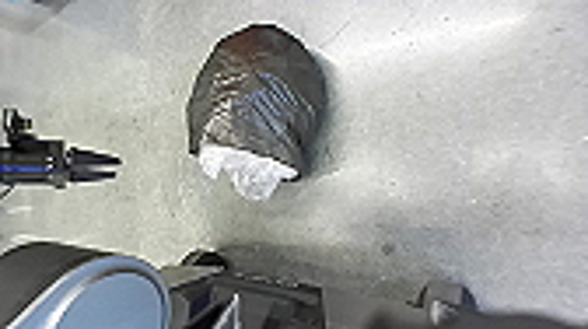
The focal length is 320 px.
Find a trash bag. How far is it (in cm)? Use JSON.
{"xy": [257, 99], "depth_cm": 58.4}
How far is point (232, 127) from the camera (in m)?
0.569
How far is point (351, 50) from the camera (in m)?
0.689
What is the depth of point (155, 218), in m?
1.047
